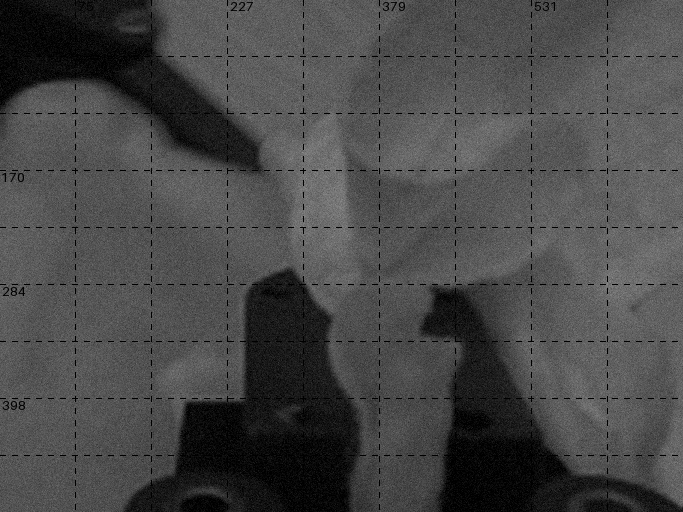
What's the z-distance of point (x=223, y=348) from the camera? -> 0.105 m
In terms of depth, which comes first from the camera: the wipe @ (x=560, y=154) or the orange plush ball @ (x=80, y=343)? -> the wipe
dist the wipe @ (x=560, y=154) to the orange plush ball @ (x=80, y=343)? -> 0.065 m
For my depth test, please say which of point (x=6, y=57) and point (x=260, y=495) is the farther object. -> point (x=6, y=57)
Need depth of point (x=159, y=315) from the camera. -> 0.122 m
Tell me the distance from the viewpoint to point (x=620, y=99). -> 0.102 m
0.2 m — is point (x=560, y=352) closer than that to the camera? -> yep
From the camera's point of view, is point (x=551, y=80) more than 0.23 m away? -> nope
